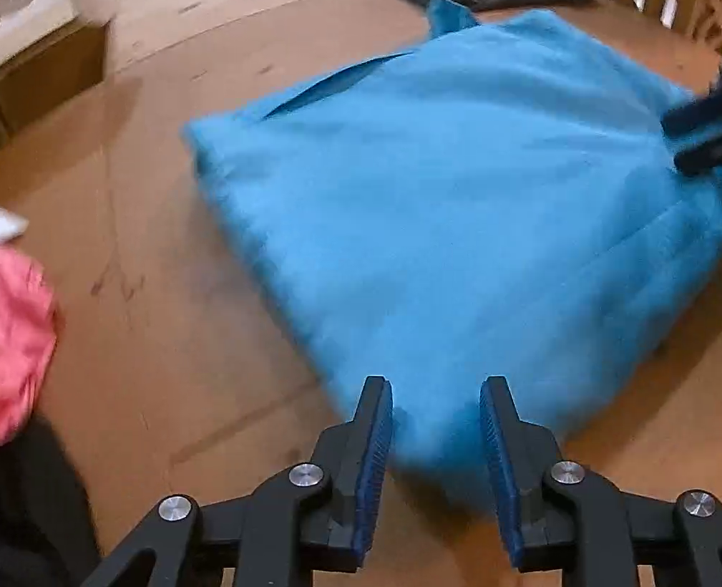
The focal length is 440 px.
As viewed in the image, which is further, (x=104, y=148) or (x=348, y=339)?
(x=104, y=148)

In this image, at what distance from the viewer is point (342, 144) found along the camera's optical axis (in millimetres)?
266

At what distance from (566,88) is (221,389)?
307 millimetres

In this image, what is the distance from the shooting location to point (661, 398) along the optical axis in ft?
0.571

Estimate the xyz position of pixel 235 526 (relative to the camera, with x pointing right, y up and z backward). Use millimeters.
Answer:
(-26, -45, -76)

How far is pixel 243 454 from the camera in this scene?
0.616 ft

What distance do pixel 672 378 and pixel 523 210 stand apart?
11.9 centimetres

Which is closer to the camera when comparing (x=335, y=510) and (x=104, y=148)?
(x=335, y=510)

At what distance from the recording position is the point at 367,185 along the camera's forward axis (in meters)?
0.242

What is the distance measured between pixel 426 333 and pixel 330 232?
7.6 centimetres

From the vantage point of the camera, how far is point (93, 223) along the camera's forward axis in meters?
0.292

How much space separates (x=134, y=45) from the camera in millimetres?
511

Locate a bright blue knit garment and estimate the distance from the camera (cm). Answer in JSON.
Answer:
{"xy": [464, 190], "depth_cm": 23.3}

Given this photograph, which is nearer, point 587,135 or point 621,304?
point 621,304

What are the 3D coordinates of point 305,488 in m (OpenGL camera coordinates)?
(-0.012, -0.037, -0.079)

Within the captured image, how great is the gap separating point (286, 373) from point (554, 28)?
37.2 cm

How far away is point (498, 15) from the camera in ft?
1.433

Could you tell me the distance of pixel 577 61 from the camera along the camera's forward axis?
30.5 centimetres

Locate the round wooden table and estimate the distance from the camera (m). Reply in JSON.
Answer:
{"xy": [170, 305], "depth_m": 0.240}
